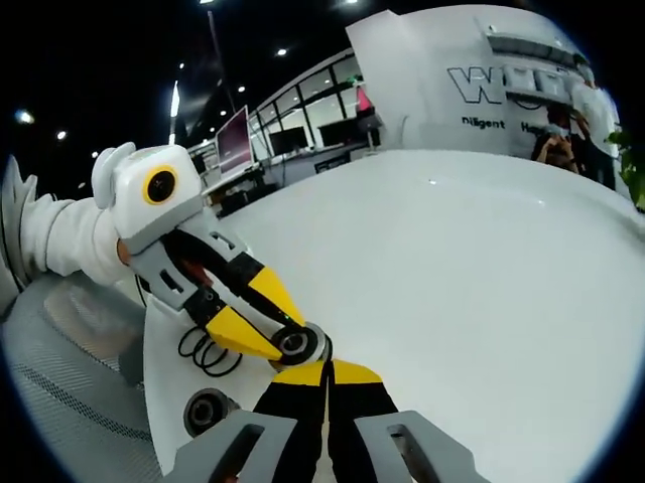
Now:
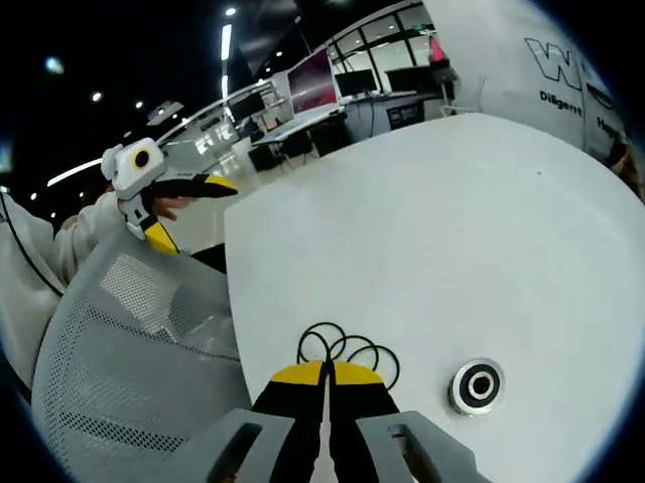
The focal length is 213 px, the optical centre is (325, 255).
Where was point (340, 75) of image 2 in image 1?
[275, 134]
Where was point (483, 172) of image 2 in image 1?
[368, 194]
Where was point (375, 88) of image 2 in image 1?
[306, 144]
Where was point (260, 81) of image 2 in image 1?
[204, 141]
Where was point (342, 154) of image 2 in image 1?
[253, 205]
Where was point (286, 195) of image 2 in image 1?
hidden
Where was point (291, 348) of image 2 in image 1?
[175, 344]
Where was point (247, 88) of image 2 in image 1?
[193, 148]
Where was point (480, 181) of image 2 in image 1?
[361, 202]
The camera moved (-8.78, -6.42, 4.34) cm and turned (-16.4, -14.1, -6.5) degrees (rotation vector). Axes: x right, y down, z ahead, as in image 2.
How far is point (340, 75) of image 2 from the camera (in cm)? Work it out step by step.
Same point in image 1: (275, 134)
Lens distortion: too large to triangulate
Estimated depth ≈ 178.1 cm
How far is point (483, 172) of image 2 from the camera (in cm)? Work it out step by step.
Same point in image 1: (368, 194)
Lens distortion: too large to triangulate
Estimated depth ≈ 28.7 cm
